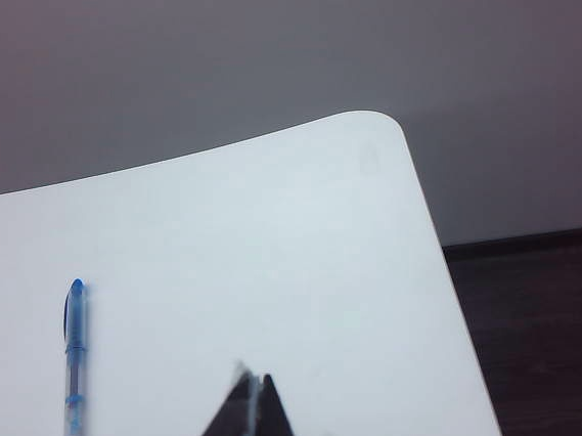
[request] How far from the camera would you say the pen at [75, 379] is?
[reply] 30.5 cm
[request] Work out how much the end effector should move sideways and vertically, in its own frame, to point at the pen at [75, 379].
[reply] left by 14.1 cm and down by 17.6 cm
